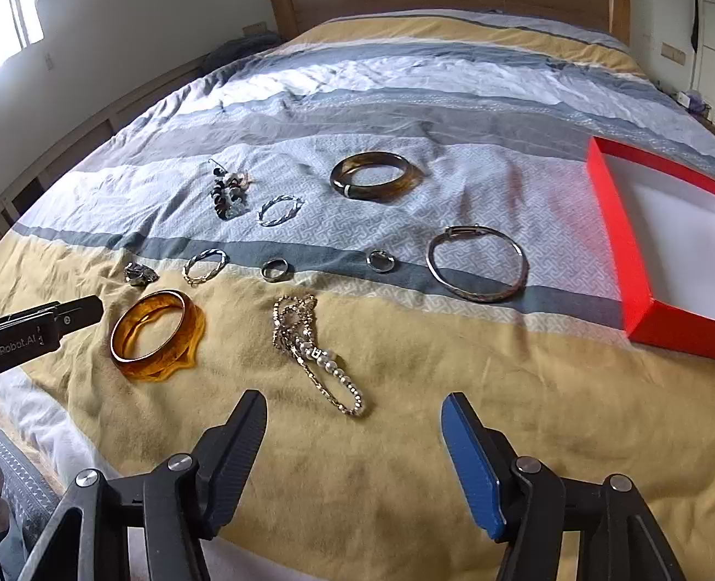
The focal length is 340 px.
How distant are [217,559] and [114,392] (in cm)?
13.1

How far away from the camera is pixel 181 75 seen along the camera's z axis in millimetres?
1424

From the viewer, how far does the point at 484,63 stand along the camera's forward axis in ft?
2.14

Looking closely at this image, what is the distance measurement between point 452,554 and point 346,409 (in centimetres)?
8.6

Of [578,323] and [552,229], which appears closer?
[578,323]

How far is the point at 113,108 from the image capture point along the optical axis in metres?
1.12

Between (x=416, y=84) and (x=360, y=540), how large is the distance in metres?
0.65

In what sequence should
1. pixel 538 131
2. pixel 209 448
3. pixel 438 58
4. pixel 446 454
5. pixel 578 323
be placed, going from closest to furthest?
pixel 209 448, pixel 446 454, pixel 578 323, pixel 538 131, pixel 438 58

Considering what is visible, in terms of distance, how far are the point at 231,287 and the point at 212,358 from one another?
5.9 centimetres

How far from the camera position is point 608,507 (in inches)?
1.98

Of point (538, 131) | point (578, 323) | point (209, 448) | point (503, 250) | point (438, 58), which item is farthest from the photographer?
point (438, 58)

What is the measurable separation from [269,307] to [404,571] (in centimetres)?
16.8

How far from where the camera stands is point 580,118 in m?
0.38

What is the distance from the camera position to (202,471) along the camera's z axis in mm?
66

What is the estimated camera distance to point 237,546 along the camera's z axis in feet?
0.37

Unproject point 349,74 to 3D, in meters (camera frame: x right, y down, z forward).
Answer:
(-0.017, -0.490, 0.651)

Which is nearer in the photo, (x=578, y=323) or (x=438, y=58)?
(x=578, y=323)

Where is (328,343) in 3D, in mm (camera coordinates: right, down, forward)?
(-16, 29, 185)

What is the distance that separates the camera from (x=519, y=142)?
32.2cm

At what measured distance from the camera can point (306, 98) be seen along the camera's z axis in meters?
0.54

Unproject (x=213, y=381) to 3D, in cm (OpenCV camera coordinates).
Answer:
(-8.2, 5.1, 17.5)

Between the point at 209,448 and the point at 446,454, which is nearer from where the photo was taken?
the point at 209,448

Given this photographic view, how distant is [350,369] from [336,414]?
2.6 centimetres
